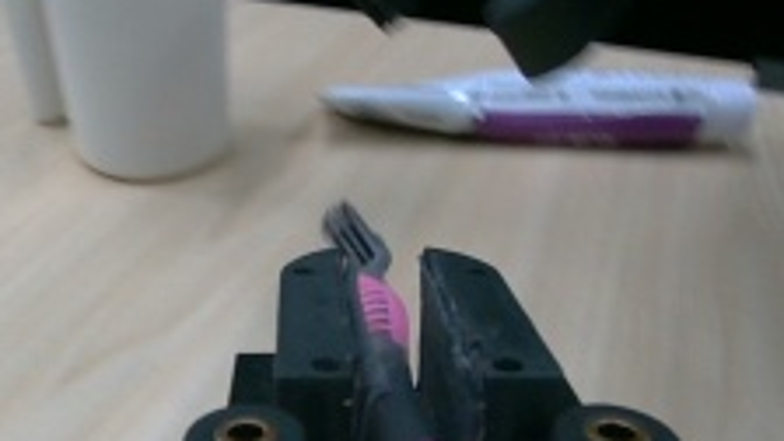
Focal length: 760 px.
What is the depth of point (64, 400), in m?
0.225
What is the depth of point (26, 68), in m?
0.348
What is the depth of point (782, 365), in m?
0.236
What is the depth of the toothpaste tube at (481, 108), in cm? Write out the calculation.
Real size ≈ 19.0 cm
Endpoints: (330, 108), (754, 108)
Size in pixels = 754 − 330 = 424 px
Depth = focal length × real size / size in pixels = 760 × 19.0 / 424 = 34.1 cm
